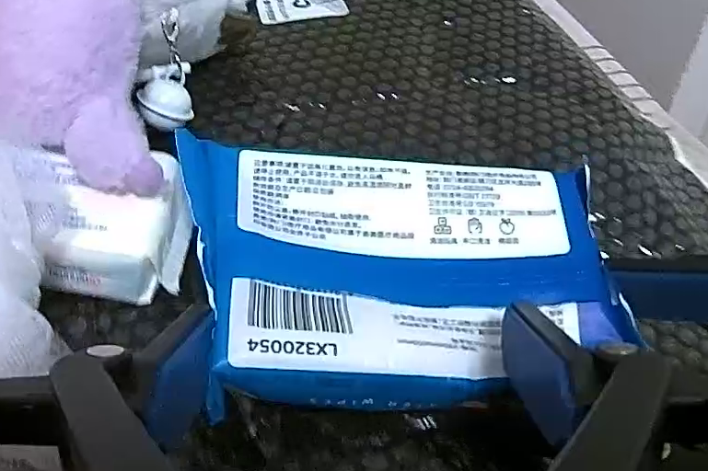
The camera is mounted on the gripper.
> Taking the camera as the origin, where is the white label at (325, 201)? Express it as x, y, z in m along x right, y down, z forward.
(-0.008, 0.011, 0.180)
> Give me the signed offset of the lilac plush from the camera along each of the axes x right, y down, z forward, in m.
(-0.094, -0.034, 0.184)
